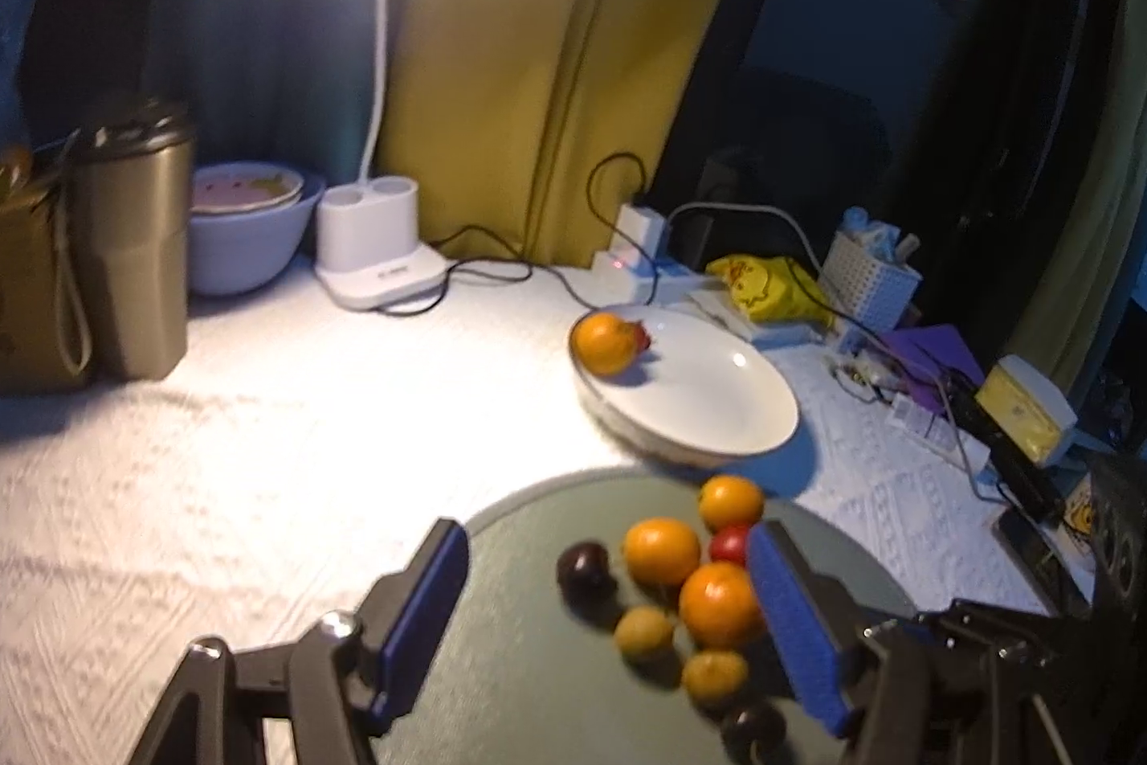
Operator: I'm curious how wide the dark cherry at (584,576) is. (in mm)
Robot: I'd say 24 millimeters.
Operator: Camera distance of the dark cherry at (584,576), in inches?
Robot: Close to 7.9 inches.
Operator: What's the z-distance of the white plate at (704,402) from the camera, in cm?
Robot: I'd say 36.7 centimeters.
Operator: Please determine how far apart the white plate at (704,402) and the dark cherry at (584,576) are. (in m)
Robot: Approximately 0.200 meters.
